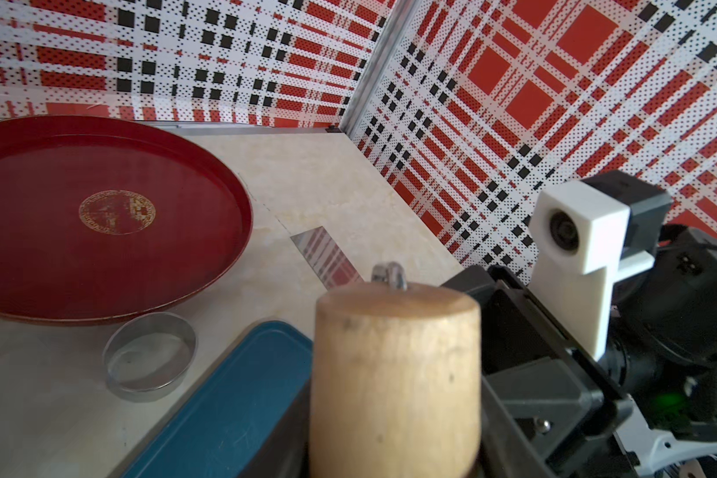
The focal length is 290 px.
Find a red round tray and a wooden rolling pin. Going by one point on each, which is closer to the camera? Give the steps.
Red round tray: at (111, 215), depth ≈ 36.0 cm
Wooden rolling pin: at (395, 390), depth ≈ 5.9 cm
Depths: 5.9 < 36.0
Closer to the camera: wooden rolling pin
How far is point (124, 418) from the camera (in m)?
0.261
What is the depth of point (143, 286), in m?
0.330
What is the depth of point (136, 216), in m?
0.376
